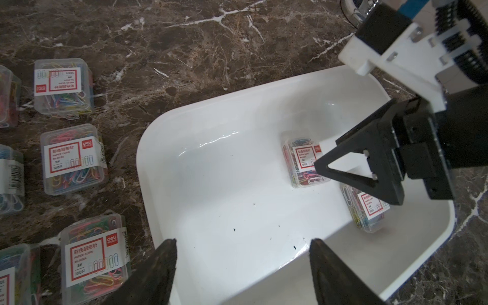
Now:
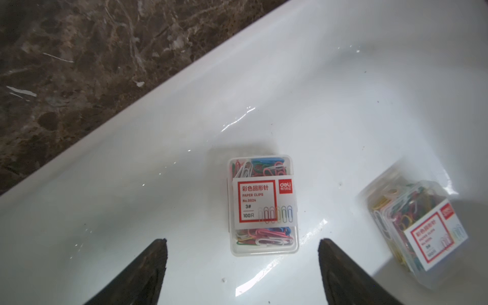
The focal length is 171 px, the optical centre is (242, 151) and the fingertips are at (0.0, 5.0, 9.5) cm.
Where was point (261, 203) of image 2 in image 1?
[308, 158]
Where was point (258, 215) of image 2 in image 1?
[309, 164]
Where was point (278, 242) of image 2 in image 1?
[319, 179]
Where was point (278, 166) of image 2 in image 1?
[309, 141]
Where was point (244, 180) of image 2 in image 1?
[298, 147]
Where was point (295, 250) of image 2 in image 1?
[325, 184]
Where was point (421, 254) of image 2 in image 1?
[366, 209]
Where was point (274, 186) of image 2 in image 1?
[312, 149]
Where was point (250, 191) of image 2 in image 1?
[302, 152]
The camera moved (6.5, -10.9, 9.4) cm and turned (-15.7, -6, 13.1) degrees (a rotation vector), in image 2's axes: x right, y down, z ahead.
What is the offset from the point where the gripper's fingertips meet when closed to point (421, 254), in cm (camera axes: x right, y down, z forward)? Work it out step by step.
In image 1: (366, 209)
Lens distortion: small
Without the rotation = (366, 209) rotated by (15.7, 6, -13.1) degrees = (396, 131)
Disparity in y = 131 - 254 = -123 px
Pixels from centre = 131 - 151 = -20 px
Depth = (focal length * move down - pixels from centre * move ahead) / disparity = (171 * (-10.9) - (-20) * 9.4) / (-123) = (-1863.9 - (-188)) / (-123) = -1675.9 / (-123) = 13.6 cm
Right of the camera: about 14.3 cm
Down from the camera: about 7.6 cm
Offset = (right, down, depth) - fingertips = (14.3, 7.6, 13.6) - (0.0, 5.0, 9.5) = (14.3, 2.6, 4.1) cm
Between the fingers? no
